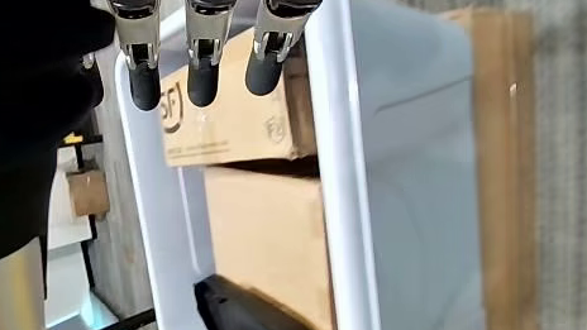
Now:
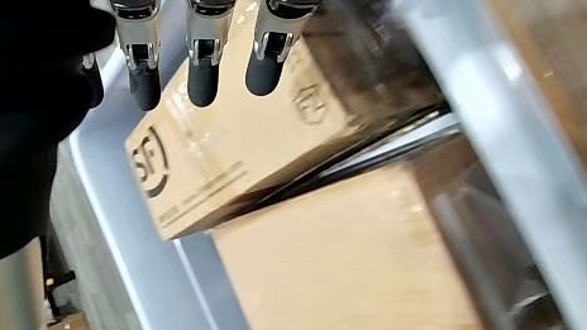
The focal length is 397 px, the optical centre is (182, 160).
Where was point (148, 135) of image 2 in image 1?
[174, 88]
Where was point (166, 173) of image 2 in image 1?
[179, 122]
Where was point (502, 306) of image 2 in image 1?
hidden
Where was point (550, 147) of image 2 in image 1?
[363, 226]
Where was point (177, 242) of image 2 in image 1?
[179, 168]
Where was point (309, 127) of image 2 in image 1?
[271, 142]
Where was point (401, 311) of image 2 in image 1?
[294, 266]
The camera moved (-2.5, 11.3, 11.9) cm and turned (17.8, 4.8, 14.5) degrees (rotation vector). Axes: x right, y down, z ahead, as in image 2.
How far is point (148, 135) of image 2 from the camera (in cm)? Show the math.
Match in image 1: (174, 88)
Lens distortion: small
Corrected for the turn = (174, 88) rotated by (-17.8, -4.8, -14.5) degrees = (139, 220)
Disparity in y = 220 − 135 = 85 px
Pixels from centre = 220 − 160 = 60 px
Depth = (focal length × move down − pixels from centre × move ahead) ÷ disparity = (397 × 11.3 − 60 × 11.9) ÷ 85 = (4486.1 − 714) ÷ 85 = 3772.1 ÷ 85 = 44.4 cm
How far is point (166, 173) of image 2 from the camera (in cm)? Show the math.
Match in image 1: (179, 122)
Lens distortion: small
Corrected for the turn = (179, 122) rotated by (-17.8, -4.8, -14.5) degrees = (152, 252)
Disparity in y = 252 − 173 = 79 px
Pixels from centre = 252 − 160 = 92 px
Depth = (focal length × move down − pixels from centre × move ahead) ÷ disparity = (397 × 11.3 − 92 × 11.9) ÷ 79 = (4486.1 − 1094.8) ÷ 79 = 3391.3 ÷ 79 = 42.9 cm
